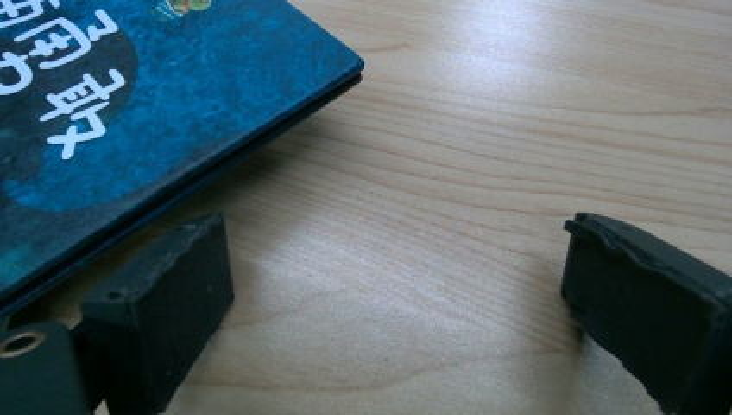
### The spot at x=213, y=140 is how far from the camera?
approx. 8.5 centimeters

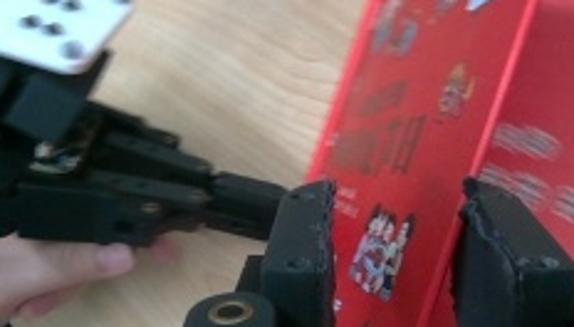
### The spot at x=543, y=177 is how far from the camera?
approx. 18.7 centimeters

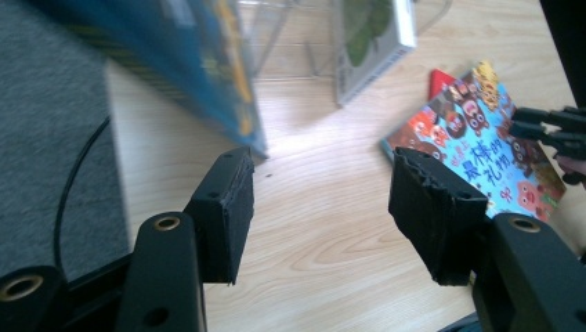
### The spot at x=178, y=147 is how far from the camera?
approx. 30.1 centimeters

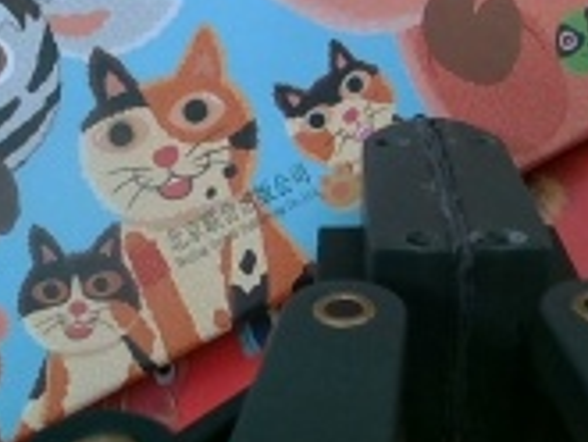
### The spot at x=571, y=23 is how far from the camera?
approx. 11.6 centimeters

